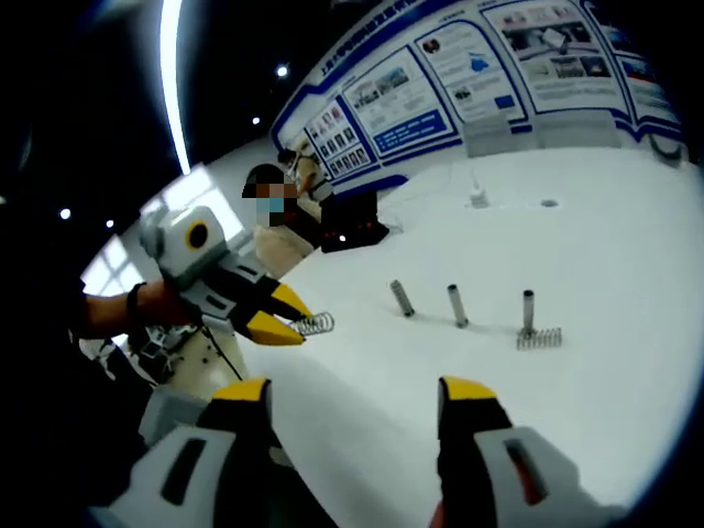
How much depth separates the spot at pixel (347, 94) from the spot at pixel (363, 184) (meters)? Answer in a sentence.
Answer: The offset in depth of the spot at pixel (363, 184) relative to the spot at pixel (347, 94) is 1.01 m.
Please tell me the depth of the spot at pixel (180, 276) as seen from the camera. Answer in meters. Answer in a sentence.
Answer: The distance between the lens and the spot at pixel (180, 276) is 0.17 m.
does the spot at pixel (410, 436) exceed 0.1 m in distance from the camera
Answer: Yes
